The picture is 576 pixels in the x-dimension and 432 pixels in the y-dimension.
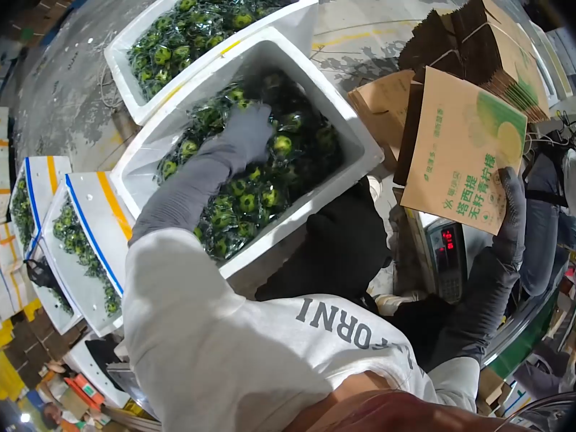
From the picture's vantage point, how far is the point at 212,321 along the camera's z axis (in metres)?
0.152

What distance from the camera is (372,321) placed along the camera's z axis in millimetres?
255

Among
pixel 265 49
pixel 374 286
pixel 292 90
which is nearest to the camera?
pixel 265 49

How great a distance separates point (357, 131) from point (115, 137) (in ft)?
2.944

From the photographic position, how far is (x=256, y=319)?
195mm

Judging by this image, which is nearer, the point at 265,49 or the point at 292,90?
the point at 265,49

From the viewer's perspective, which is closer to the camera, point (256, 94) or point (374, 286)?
point (256, 94)

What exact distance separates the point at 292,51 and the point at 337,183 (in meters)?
0.277

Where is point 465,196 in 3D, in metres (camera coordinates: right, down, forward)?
(0.227, -0.027, 0.216)

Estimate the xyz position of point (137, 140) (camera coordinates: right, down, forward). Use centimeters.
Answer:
(-31.5, -16.3, 36.8)

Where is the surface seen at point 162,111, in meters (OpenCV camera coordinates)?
(-0.253, -0.214, 0.362)

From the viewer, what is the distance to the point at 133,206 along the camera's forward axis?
415mm

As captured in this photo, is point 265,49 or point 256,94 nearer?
point 265,49

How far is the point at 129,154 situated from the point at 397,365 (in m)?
0.579

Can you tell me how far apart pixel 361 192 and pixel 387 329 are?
0.242 m

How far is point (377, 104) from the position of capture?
512 mm

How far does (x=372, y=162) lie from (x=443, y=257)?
420mm

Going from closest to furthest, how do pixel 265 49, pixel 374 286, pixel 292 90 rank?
1. pixel 265 49
2. pixel 292 90
3. pixel 374 286

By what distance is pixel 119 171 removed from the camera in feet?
1.274

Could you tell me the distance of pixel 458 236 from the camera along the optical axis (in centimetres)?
50.4

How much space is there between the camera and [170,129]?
1.417 feet

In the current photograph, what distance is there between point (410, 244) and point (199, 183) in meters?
0.699

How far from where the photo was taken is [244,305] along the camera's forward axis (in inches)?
8.14
